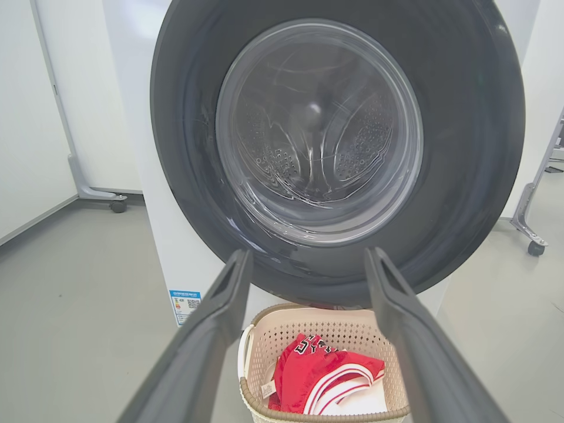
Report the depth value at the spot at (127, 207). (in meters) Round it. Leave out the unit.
1.06
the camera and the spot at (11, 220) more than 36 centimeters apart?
yes
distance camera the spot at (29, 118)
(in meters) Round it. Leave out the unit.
0.83
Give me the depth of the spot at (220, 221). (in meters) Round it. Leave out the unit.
0.43
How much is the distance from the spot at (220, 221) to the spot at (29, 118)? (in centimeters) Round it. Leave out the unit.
79
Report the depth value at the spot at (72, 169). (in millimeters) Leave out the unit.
999
